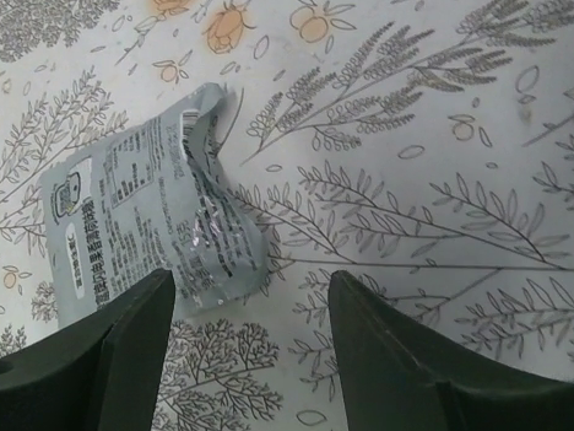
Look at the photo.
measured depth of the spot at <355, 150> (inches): 6.4
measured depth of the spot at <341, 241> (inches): 6.2
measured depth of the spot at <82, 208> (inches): 7.6
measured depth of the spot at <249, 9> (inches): 7.5
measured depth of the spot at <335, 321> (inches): 5.6
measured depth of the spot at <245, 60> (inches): 7.3
